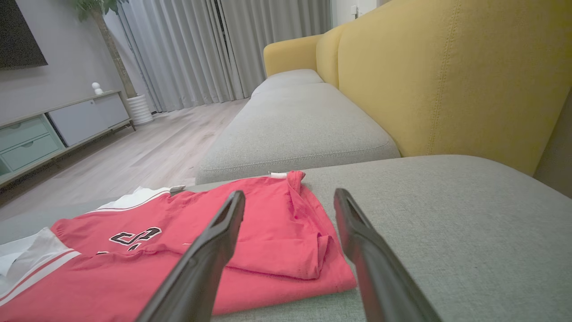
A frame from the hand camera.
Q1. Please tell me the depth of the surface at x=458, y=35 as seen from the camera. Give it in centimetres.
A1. Around 39.0 centimetres

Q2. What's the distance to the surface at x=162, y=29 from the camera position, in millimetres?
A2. Around 3060 millimetres

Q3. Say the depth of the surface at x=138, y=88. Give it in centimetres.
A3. Around 324.8 centimetres

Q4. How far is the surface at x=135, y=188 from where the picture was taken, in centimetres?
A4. Around 131.5 centimetres

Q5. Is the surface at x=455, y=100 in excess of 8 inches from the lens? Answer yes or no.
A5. Yes

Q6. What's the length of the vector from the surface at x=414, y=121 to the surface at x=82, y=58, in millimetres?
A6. Around 3475 millimetres

